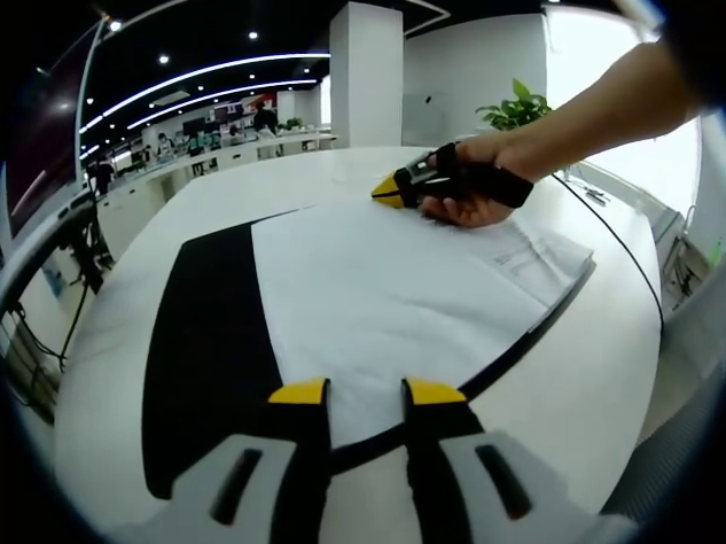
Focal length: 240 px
> Give me the range from the camera to the spot at pixel (557, 235). I need it in m. Tell me briefly.
Close to 0.26 metres.
> I want to know how far the spot at pixel (234, 88) is from the camera. I need it in m. Tell me briefly.
It's 4.24 metres away.
> Which is farther out, the spot at pixel (229, 121) or the spot at pixel (442, 115)? Tell me briefly.
That would be the spot at pixel (229, 121).
> How far is the spot at pixel (328, 139) from me, looking through this camera in m? Tell me briefly.
2.28 metres, roughly.
